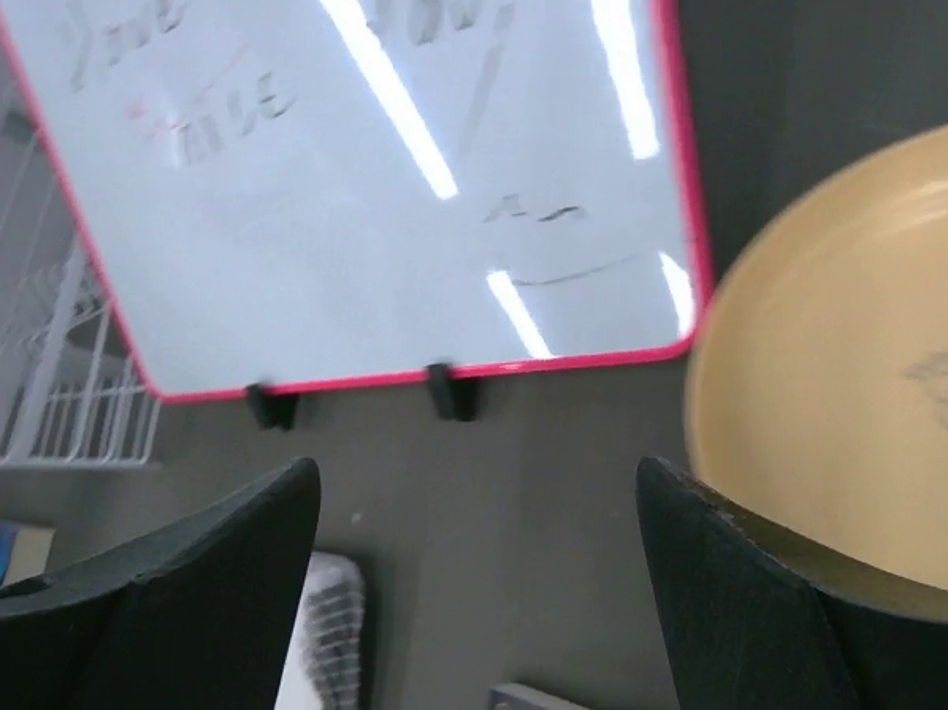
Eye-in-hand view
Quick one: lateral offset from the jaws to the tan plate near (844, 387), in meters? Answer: right by 0.137
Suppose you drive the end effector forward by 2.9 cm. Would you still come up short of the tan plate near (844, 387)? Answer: Yes.
